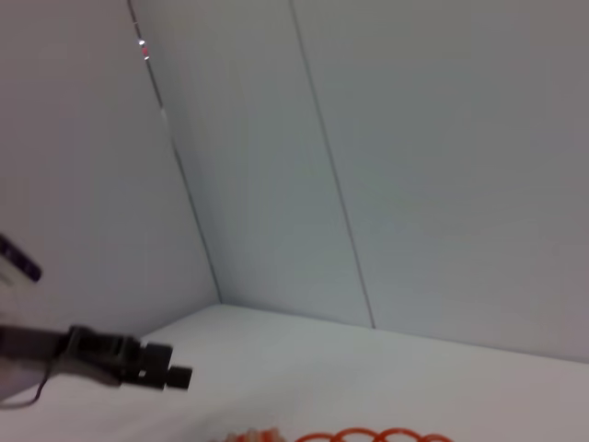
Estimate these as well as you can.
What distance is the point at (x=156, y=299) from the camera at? 97.4 cm.
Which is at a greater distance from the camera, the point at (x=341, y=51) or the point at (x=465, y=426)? The point at (x=341, y=51).
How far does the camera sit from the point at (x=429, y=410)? 49.1 cm.
